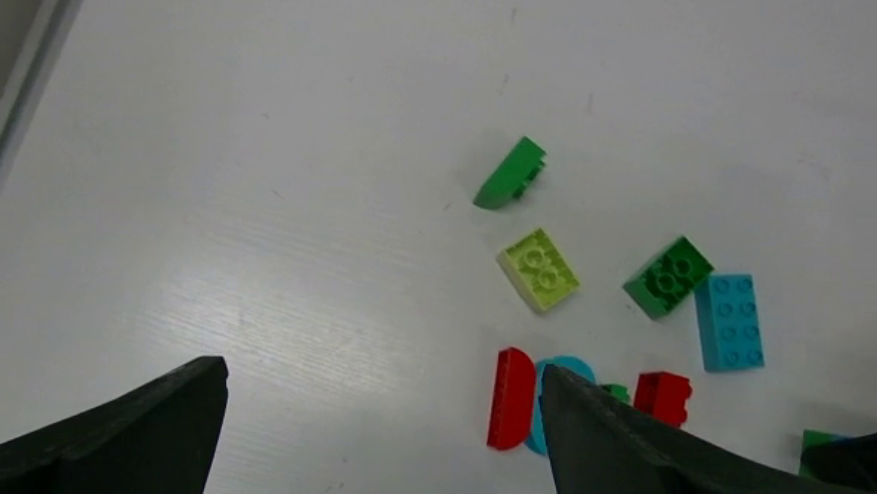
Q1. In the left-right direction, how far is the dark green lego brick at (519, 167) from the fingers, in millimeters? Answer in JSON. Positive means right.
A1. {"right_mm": 79}

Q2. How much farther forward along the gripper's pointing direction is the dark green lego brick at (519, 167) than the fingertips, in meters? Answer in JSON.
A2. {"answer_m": 0.228}

